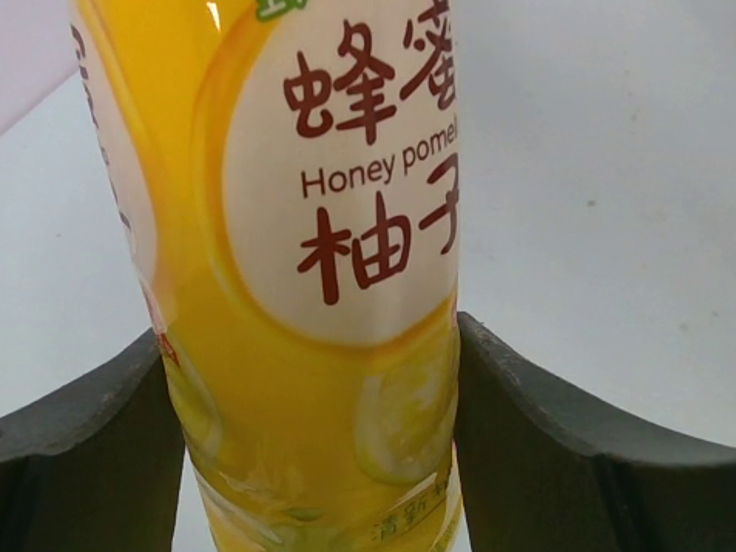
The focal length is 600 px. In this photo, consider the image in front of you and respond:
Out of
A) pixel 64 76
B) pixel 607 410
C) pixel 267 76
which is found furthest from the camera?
pixel 64 76

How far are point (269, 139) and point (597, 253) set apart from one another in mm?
304

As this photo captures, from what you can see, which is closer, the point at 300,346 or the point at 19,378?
the point at 300,346

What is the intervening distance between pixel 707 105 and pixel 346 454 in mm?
331

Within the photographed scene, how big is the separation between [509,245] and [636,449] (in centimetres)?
30.4

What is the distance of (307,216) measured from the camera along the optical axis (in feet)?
0.263

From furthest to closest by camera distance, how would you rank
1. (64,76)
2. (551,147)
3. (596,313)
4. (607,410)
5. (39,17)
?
(64,76) > (39,17) > (551,147) > (596,313) > (607,410)

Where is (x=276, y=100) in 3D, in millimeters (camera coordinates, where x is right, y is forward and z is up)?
(-11, 74, 22)

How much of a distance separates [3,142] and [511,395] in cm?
79.0

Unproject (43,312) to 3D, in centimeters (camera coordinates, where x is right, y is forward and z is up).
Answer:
(-31.7, 56.9, -3.5)

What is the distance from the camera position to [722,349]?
0.997 ft

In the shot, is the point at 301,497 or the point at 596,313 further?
the point at 596,313

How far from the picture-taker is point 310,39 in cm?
7.2

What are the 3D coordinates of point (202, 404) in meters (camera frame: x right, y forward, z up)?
(-0.028, 0.100, -0.021)

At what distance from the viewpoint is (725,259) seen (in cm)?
31.5

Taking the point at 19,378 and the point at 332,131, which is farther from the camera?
the point at 19,378

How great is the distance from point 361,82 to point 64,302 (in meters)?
0.566

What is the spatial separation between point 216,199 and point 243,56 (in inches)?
0.72

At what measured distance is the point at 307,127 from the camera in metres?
0.076

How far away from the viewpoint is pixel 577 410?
0.299 ft

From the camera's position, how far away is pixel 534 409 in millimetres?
92

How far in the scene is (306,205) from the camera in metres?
0.079

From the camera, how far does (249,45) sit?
7.0 cm
